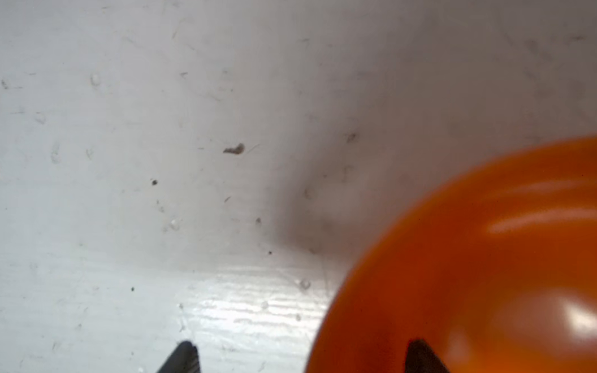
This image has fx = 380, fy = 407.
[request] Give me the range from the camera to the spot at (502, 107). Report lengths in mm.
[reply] Roughly 106 millimeters from the viewpoint.
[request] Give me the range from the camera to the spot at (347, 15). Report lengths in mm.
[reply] Roughly 109 millimeters from the viewpoint.
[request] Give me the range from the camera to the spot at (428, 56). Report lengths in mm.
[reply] Roughly 107 millimeters from the viewpoint.
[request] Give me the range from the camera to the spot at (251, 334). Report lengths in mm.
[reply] Roughly 140 millimeters from the viewpoint.
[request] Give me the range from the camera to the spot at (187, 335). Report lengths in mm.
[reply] Roughly 145 millimeters from the viewpoint.
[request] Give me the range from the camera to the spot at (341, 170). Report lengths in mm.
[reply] Roughly 120 millimeters from the viewpoint.
